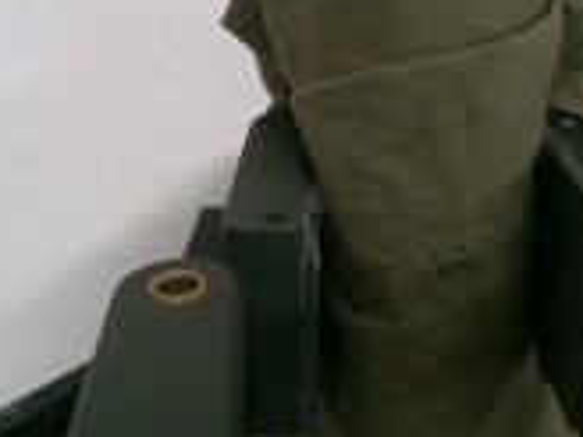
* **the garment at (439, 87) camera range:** 7 centimeters
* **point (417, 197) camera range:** 8 centimeters
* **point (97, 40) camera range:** 19 centimeters
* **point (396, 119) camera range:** 8 centimeters
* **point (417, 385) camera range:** 8 centimeters
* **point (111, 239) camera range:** 17 centimeters
